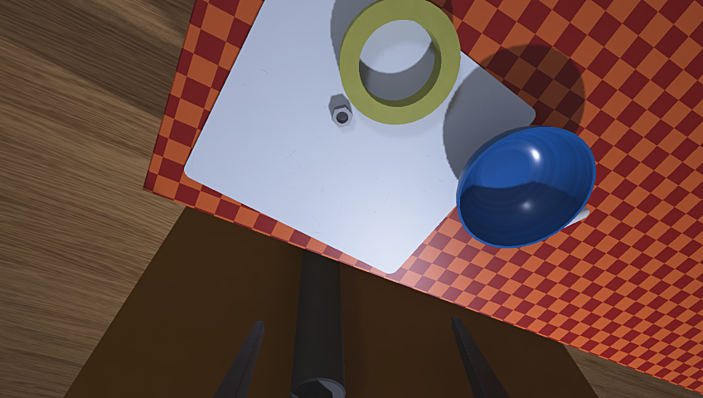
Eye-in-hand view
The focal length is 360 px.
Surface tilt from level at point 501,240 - 75 degrees
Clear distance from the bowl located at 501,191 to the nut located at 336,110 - 125 millimeters
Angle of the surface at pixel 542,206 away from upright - 34 degrees
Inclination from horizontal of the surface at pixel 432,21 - 0 degrees
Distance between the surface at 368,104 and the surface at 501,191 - 198 millimeters
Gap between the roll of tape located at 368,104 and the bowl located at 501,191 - 59 millimeters
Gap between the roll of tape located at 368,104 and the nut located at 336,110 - 9 millimeters
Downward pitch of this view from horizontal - 60 degrees
